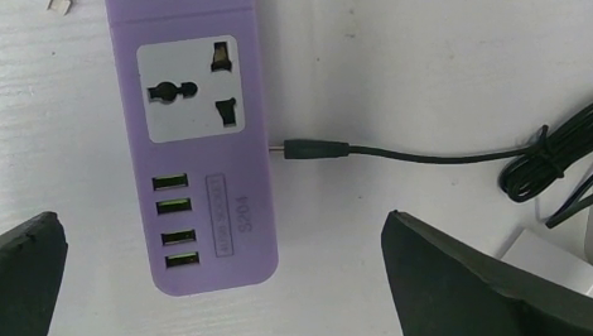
Q1. From the camera's point of view, which is nearer: the spot at (198, 67) or the spot at (577, 245)? Answer in a sentence.
A1. Between the spot at (577, 245) and the spot at (198, 67), the nearer to the camera turns out to be the spot at (198, 67).

Q2. Distance of the spot at (269, 332) relative to the spot at (326, 77) (metres)? Answer in a sentence.
A2. The real-world distance between the spot at (326, 77) and the spot at (269, 332) is approximately 0.117 m.

Q3. What distance is the spot at (160, 298) from the camera at (metres)? Answer in a sentence.
A3. The camera sees the spot at (160, 298) at a depth of 0.232 m.

Q4. Say the depth of the spot at (326, 77). Report lengths in metres. Answer in a sentence.
A4. The camera is separated from the spot at (326, 77) by 0.222 m.

Q5. What's the distance to the spot at (318, 63) from the camera position (metres)? Answer in a sentence.
A5. The camera sees the spot at (318, 63) at a depth of 0.220 m.

